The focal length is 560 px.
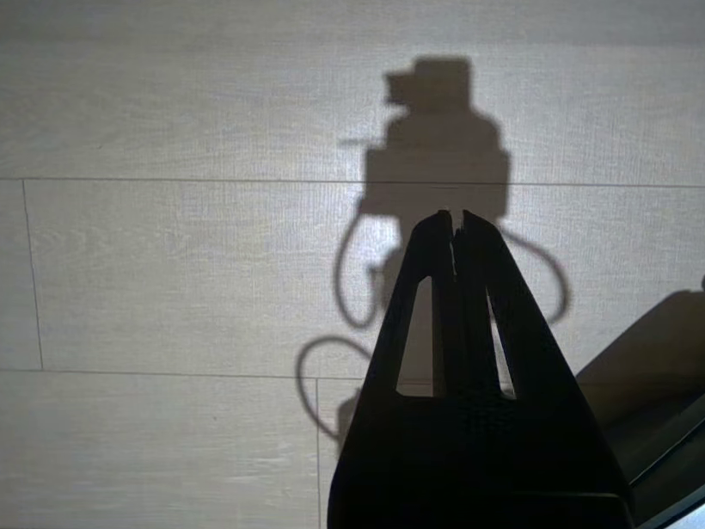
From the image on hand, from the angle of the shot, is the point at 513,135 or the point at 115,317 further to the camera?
the point at 115,317

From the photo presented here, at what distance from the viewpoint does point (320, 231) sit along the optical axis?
54.7cm

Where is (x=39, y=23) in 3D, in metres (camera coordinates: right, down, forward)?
(-0.290, -0.225, 0.543)

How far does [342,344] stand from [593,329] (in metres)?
0.25

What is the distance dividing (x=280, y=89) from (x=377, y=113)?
3.64 inches

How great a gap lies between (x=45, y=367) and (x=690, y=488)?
59.8cm

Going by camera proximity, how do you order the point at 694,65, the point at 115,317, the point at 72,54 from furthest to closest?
the point at 115,317 → the point at 72,54 → the point at 694,65

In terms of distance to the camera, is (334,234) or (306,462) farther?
(306,462)

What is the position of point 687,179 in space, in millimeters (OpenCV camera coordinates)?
(314, -80, 495)

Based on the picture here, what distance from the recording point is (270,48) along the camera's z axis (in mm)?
520

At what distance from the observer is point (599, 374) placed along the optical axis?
1.771 ft

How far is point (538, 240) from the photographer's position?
52.4 cm

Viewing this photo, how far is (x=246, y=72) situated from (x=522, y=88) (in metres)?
0.26

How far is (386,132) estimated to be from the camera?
0.52 metres

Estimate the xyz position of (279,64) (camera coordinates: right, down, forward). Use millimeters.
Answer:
(-66, -185, 522)

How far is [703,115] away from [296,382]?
18.42 inches

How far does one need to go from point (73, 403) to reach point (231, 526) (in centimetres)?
21.3

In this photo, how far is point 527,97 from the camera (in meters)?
0.50

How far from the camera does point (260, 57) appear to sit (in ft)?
1.72

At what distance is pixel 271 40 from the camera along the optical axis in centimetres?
51.9

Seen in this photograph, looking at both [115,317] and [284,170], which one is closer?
[284,170]

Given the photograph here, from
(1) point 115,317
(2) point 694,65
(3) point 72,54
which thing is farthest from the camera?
(1) point 115,317

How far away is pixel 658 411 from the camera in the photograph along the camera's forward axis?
20.97 inches
